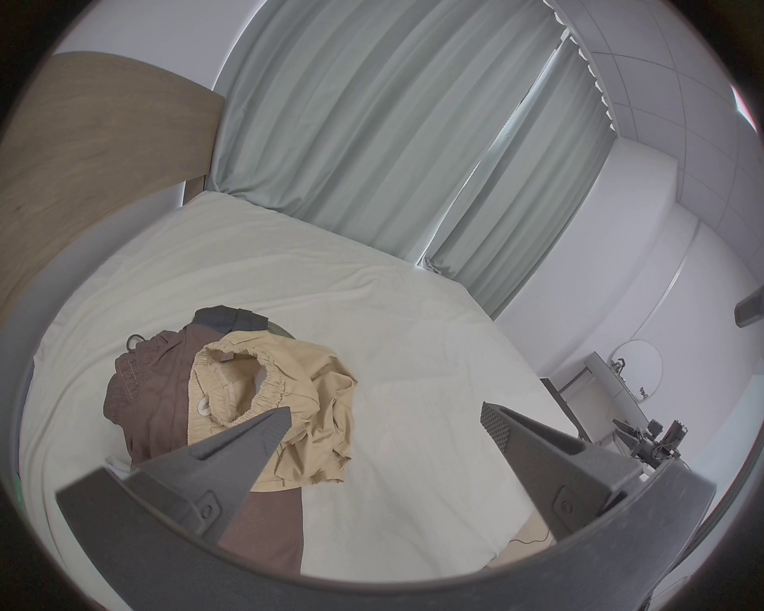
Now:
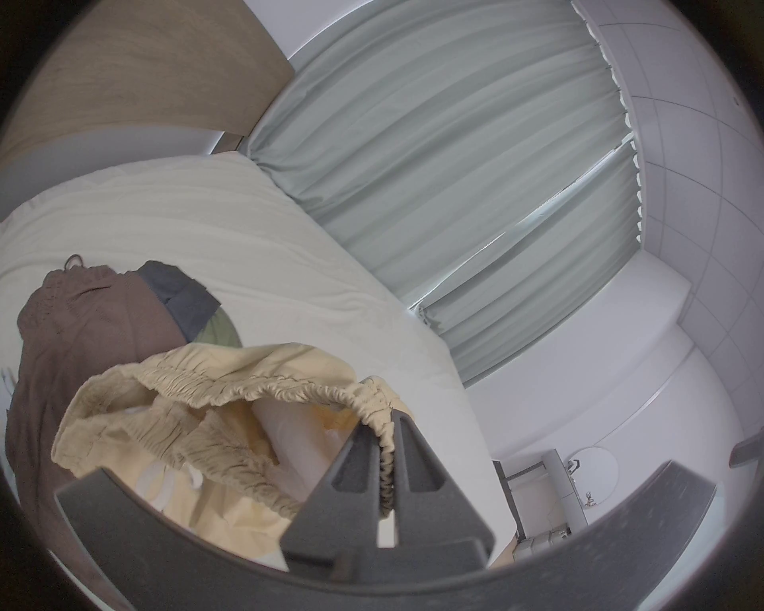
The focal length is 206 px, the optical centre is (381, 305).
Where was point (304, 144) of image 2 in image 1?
[263, 157]
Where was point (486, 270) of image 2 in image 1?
[474, 204]
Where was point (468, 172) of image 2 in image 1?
[423, 121]
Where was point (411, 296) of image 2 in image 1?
[414, 252]
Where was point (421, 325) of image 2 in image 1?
[433, 275]
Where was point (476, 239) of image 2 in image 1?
[454, 179]
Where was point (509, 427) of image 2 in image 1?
[546, 343]
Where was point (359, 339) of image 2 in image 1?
[383, 305]
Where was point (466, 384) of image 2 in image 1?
[493, 316]
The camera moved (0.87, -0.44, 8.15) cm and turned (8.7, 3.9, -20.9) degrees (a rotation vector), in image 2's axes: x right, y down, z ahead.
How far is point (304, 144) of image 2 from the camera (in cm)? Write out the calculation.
Match in image 1: (263, 157)
Lens distortion: too large to triangulate
Depth by eye ≈ 80.8 cm
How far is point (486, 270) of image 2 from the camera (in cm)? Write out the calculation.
Match in image 1: (474, 204)
Lens distortion: too large to triangulate
Depth by eye ≈ 134.6 cm
